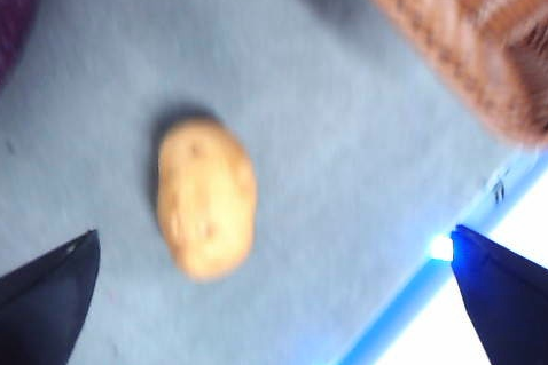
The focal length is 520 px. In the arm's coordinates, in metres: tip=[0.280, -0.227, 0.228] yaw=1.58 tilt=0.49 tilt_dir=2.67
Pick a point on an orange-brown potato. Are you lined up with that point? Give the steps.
Orange-brown potato: at (205, 196)
Spot straight below the gripper: (207, 210)
Offset right in the image ≈ -0.001 m
Offset up in the image ≈ 0.008 m
Image right, in the arm's axes = (cos(yaw), sin(yaw)) = (cos(1.58), sin(1.58)) = (-0.009, 1.000)
Image up, in the arm's axes = (-sin(yaw), cos(yaw)) = (-1.000, -0.009)
Move = offset right · image right + offset up · image up = -0.001 · (-0.009, 1.000) + 0.008 · (-1.000, -0.009) = (-0.008, -0.001) m
Goal = tip + move = (0.280, -0.227) + (-0.008, -0.001) = (0.272, -0.228) m
Distance to move = √((-0.008)² + (-0.001)²) = 0.008 m
Lined up (within 0.02 m)? 0.008 < 0.02, so yes
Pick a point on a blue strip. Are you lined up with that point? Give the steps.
Blue strip: at (405, 322)
Spot straight below the gripper: (207, 210)
Offset right in the image ≈ 0.152 m
Offset up in the image ≈ -0.088 m
Image right, in the arm's axes = (cos(yaw), sin(yaw)) = (cos(1.58), sin(1.58)) = (-0.009, 1.000)
Image up, in the arm's axes = (-sin(yaw), cos(yaw)) = (-1.000, -0.009)
Move = offset right · image right + offset up · image up = 0.152 · (-0.009, 1.000) + (-0.088) · (-1.000, -0.009) = (0.087, 0.153) m
Goal = tip + move = (0.280, -0.227) + (0.087, 0.153) = (0.367, -0.074) m
Distance to move = √(0.087² + 0.153²) = 0.176 m
Lined up (within 0.02 m)? 0.176 ≥ 0.02, so no
